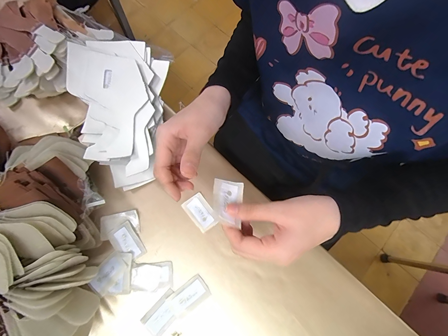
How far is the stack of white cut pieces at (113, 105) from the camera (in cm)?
38.2
